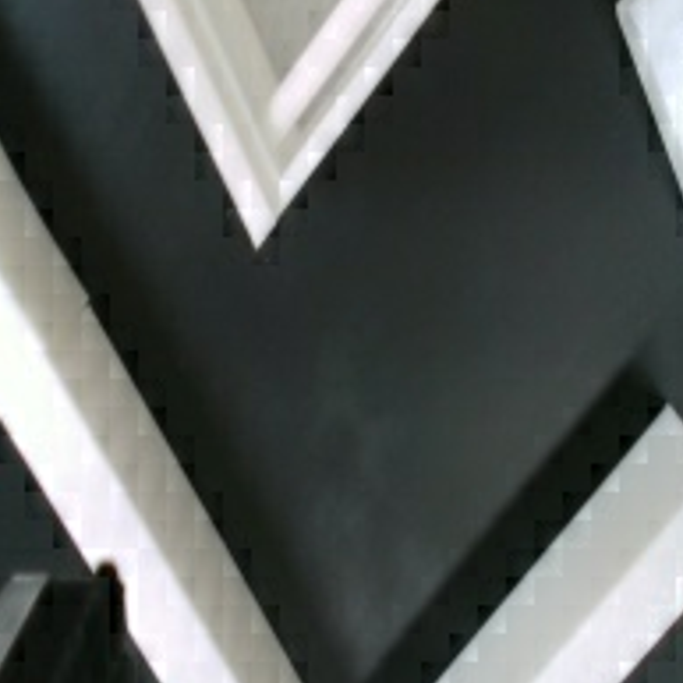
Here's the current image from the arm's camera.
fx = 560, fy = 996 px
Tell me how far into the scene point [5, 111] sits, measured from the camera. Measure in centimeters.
19.2 cm
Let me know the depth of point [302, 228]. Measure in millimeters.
196 mm
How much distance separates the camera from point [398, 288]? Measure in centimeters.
19.9 cm
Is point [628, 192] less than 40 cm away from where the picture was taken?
Yes
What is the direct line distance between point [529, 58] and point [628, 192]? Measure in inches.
1.8 in
